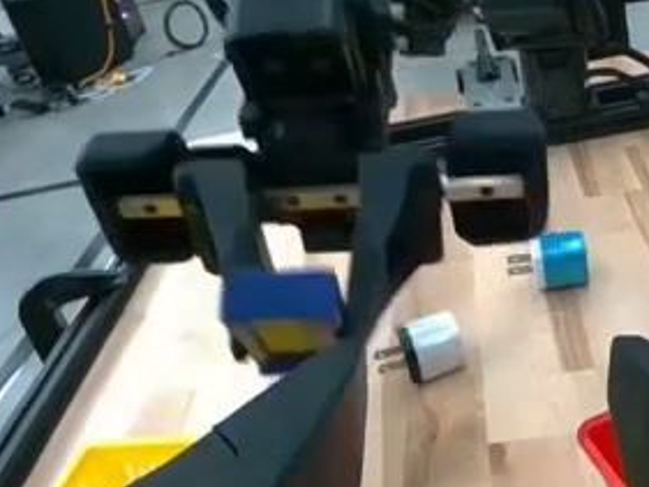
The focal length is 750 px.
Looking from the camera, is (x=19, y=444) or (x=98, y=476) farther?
(x=19, y=444)

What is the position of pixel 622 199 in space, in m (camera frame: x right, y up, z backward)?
(0.219, 0.032, -0.525)

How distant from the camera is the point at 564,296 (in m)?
0.456

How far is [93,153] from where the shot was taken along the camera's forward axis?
300mm

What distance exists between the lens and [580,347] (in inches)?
16.28

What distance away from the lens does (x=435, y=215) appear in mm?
288

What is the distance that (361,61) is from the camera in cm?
28.7

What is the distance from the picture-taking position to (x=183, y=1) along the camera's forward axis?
201.91 inches

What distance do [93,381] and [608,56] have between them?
0.526 metres

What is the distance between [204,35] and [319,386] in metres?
4.723

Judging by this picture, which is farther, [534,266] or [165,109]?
[165,109]

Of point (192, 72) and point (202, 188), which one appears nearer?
point (202, 188)

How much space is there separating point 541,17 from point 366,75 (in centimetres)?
31.6

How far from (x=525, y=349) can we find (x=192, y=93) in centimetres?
355.3

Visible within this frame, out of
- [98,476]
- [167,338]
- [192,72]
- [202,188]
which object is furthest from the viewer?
[192,72]

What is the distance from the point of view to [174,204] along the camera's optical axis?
30.5 cm

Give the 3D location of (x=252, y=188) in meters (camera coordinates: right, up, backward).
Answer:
(-0.027, 0.022, -0.297)

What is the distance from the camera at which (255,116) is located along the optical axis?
0.297m

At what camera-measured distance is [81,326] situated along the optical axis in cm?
56.4

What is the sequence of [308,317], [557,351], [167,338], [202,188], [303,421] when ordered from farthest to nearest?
1. [167,338]
2. [557,351]
3. [202,188]
4. [308,317]
5. [303,421]

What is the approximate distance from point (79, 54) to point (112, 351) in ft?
12.882

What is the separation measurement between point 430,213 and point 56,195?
10.311ft

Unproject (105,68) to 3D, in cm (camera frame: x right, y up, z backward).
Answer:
(-118.1, 96.4, -426.7)
